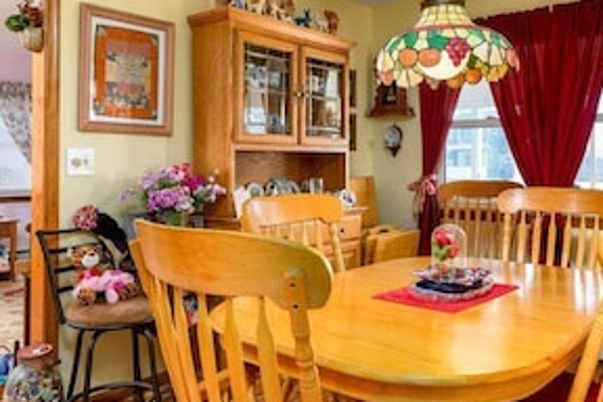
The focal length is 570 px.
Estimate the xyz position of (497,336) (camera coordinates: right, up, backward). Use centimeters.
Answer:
(49, -33, -141)

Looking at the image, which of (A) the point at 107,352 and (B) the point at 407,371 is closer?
(B) the point at 407,371

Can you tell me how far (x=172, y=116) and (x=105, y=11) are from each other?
625 mm

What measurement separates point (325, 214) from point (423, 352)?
1083 millimetres

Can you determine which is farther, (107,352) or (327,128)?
(327,128)

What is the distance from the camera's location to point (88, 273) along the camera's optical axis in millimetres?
2687

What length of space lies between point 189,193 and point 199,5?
115 cm

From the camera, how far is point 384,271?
2.24 meters

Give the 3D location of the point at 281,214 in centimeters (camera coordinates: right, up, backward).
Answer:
(-7, -5, -222)

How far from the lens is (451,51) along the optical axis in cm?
181

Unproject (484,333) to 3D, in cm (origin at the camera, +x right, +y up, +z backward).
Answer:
(47, -33, -143)

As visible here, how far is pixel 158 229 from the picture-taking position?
109 centimetres

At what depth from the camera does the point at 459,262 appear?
2144 millimetres

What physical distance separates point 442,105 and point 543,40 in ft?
2.62

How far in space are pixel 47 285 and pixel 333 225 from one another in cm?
139

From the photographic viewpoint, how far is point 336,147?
3627 mm

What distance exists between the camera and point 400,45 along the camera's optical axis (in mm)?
1908

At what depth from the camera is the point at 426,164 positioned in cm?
399

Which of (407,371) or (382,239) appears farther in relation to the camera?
(382,239)

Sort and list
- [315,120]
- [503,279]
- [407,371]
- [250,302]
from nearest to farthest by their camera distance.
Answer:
[407,371], [250,302], [503,279], [315,120]

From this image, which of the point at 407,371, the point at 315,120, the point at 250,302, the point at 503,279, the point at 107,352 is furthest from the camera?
the point at 315,120

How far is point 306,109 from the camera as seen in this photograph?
11.3 ft

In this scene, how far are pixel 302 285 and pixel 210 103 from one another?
2318 mm
